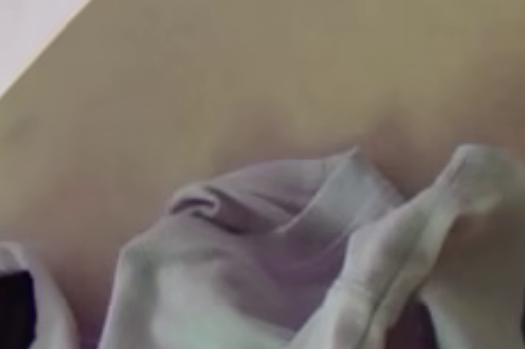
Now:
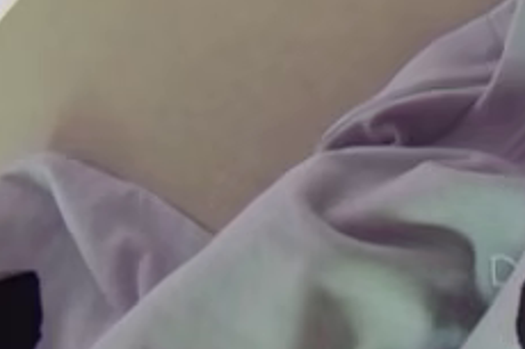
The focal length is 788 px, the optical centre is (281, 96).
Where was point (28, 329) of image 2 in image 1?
on the gripper
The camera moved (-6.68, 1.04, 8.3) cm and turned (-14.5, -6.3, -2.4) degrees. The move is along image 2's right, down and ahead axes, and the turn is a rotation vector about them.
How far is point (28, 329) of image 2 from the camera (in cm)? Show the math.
Same point in image 1: it moves with the camera, so can't triangulate
Depth ~ 9.8 cm
